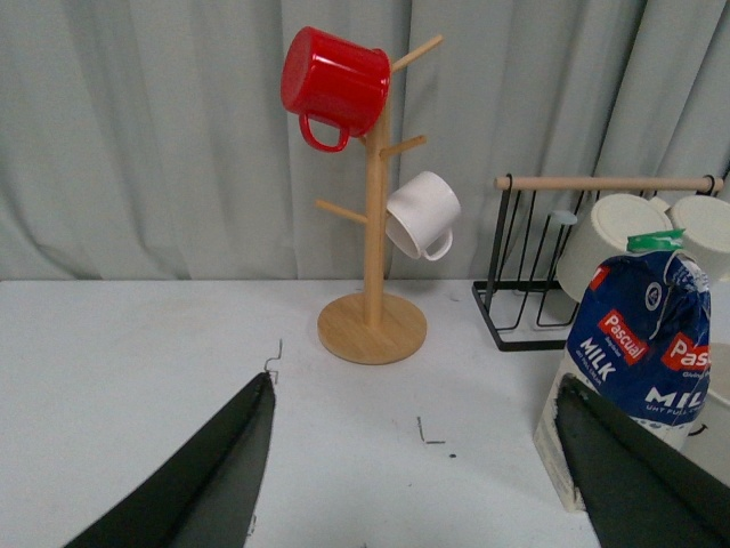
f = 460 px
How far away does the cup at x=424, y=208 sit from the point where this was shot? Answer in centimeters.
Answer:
46.4 centimeters
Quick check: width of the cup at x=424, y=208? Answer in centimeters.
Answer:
8.6 centimeters
